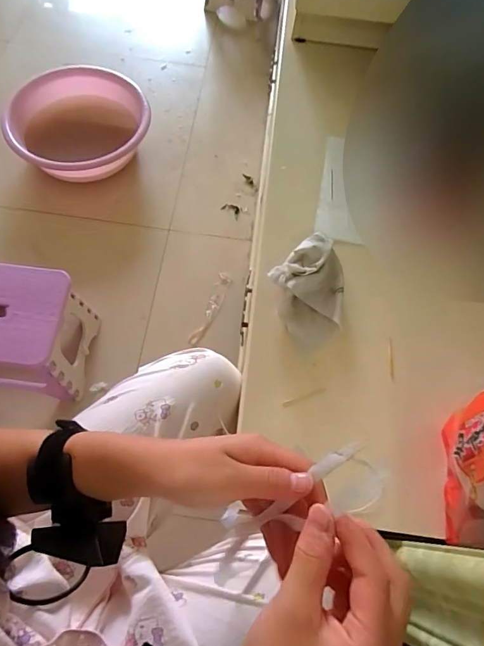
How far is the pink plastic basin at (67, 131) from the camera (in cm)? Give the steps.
Edges: (1, 124), (150, 124)
Actual span: about 37.7 cm
Span in the image = 150 - 1 = 149 px
Focal length: about 430 px
Distance = focal length * actual span / span in the image = 430 * 37.7 / 149 = 108.8 cm
